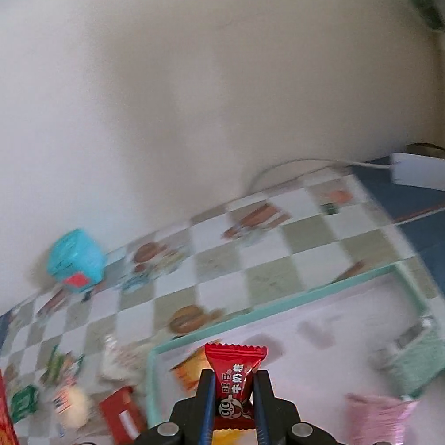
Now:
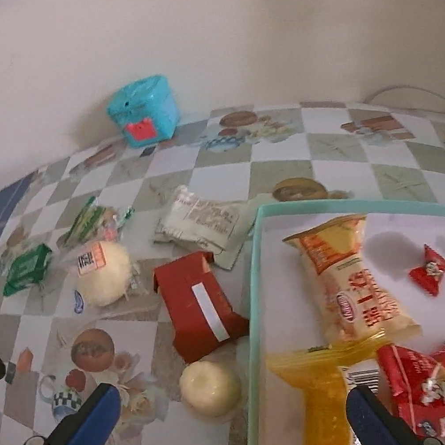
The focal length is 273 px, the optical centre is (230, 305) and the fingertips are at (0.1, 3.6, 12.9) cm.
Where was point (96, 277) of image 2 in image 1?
[67, 413]
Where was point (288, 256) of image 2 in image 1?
[172, 381]
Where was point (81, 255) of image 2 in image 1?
[55, 398]
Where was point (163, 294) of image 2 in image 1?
[108, 420]
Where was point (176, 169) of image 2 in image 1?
[106, 314]
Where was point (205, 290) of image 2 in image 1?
[129, 414]
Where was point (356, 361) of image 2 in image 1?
out of view
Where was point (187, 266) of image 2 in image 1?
[116, 400]
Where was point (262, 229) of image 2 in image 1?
[157, 365]
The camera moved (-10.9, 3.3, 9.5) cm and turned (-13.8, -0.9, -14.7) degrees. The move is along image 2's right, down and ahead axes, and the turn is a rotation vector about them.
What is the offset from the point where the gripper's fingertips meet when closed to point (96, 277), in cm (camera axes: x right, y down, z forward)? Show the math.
Match in image 1: (67, 413)
Lens distortion: too large to triangulate
Depth ≈ 20.0 cm
Right of the camera ≈ -10.8 cm
Down from the camera ≈ -2.3 cm
From the fingertips = (right, down, depth) - fingertips = (-10.8, -2.3, 20.0) - (0.1, 3.6, 12.9) = (-10.9, -5.9, 7.1) cm
If I closed now, would that point be between the fingertips? no
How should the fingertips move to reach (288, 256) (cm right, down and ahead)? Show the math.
Match in image 1: (172, 381)
Lens distortion: small
Without the rotation = (172, 381) rotated by (13.8, 0.9, 14.7) degrees = (170, 298)
Disparity in x = 170 - 288 = -118 px
Pixels from centre = 170 - 230 = -60 px
Depth = (focal length × move right - pixels from centre × move ahead) / disparity = (273 × (-10.9) - (-60) × 9.5) / (-118) = (-2975.7 - (-570)) / (-118) = -2405.7 / (-118) = 20.4 cm
Right of the camera ≈ 4.4 cm
Down from the camera ≈ -3.8 cm
From the fingertips = (right, down, depth) - fingertips = (4.4, -3.8, 20.4) - (0.1, 3.6, 12.9) = (4.3, -7.4, 7.5) cm
If I closed now, would that point be between the fingertips? no
